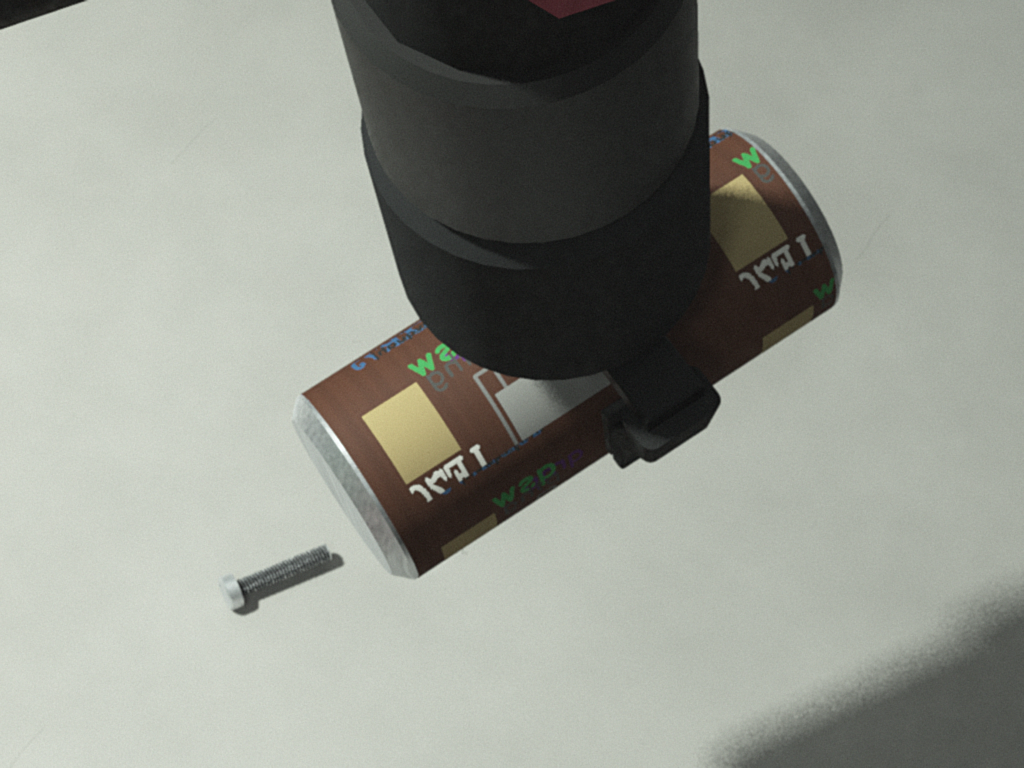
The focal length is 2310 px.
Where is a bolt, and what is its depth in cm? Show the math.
Position in the image: (269, 575)
Edge pixels: (222, 595), (329, 552)
Apparent size = sqrt((329 - 222)**2 + (595 - 552)**2) = 115 px
True size ~ 3.8 cm
Depth = focal length * true size / apparent size = 2310 * 3.8 / 115 = 76.3 cm
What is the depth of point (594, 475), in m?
0.781
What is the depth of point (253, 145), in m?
0.855
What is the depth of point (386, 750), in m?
0.719
